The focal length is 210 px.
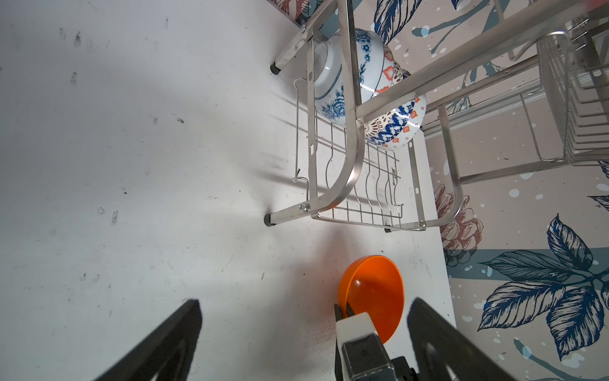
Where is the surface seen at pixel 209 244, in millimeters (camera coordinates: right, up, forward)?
(-101, -59, 231)

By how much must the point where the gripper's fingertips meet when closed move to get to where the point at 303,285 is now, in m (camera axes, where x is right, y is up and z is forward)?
(0.001, -0.080, 0.209)

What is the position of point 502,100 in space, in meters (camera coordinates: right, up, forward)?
(0.634, 0.252, 0.678)

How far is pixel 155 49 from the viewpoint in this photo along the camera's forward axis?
0.23 meters

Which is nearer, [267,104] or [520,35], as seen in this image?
[520,35]

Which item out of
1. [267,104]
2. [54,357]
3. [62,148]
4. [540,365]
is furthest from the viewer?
[540,365]

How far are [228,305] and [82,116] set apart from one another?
21.4cm

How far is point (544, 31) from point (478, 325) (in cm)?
83.3

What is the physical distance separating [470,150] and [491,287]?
1.362 ft

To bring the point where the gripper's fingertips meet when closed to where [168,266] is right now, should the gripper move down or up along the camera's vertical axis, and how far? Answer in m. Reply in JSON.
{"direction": "down", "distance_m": 0.021}

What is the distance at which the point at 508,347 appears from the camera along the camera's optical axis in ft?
1.98

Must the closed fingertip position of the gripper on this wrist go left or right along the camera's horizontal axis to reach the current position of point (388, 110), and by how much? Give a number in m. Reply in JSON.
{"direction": "right", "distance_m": 0.069}

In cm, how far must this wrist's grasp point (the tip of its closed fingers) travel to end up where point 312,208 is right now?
11.9

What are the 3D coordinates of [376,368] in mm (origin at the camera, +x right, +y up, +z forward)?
(54, -125, 157)

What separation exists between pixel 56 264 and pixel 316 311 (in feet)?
0.91

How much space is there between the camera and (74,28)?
0.629 feet

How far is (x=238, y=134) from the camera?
0.28 metres

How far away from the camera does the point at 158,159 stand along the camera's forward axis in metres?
0.21

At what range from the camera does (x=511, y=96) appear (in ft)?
2.17

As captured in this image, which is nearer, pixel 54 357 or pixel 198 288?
pixel 54 357

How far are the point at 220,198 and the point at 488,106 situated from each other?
2.890ft

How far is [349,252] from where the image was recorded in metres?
0.38

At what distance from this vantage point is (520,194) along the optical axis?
2.063 feet

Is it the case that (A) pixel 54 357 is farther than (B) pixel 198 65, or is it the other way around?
(B) pixel 198 65

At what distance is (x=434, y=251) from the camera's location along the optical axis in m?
0.65

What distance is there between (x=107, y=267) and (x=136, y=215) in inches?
1.69

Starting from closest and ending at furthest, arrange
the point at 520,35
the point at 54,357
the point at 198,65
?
the point at 520,35 < the point at 54,357 < the point at 198,65
